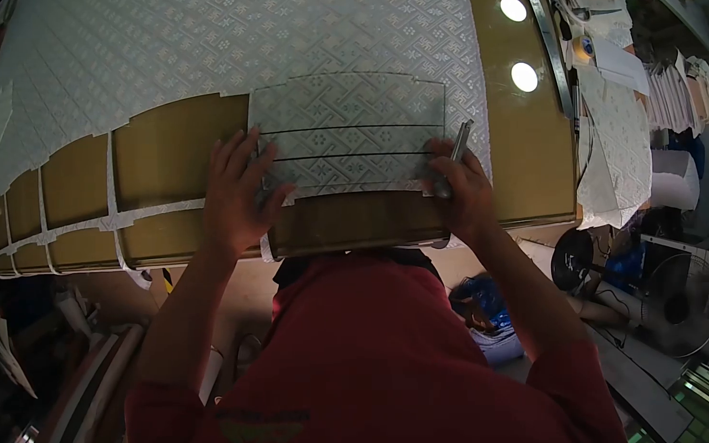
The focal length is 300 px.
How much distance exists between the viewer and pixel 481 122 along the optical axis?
0.393m

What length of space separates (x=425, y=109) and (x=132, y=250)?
52.8cm

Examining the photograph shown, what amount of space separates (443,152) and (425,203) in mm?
78

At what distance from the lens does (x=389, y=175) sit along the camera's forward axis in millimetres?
400

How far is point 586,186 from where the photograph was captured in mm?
438

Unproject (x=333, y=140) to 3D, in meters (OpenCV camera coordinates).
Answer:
(-0.030, -0.109, 0.388)

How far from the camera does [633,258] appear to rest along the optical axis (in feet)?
4.535

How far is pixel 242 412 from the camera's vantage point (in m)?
0.204

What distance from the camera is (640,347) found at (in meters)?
1.027

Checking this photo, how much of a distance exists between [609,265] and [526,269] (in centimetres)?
193.5

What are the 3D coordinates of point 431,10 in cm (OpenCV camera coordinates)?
(11.2, -33.2, 36.2)

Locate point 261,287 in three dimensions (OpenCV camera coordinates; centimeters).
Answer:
(-47.2, 32.7, 141.0)

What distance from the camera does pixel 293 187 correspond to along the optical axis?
391 millimetres

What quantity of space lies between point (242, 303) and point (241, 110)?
3.718ft

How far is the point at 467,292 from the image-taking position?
1.349 m

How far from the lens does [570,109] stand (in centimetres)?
40.4

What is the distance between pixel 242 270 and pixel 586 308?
80.60 inches

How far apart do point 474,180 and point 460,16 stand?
277 mm
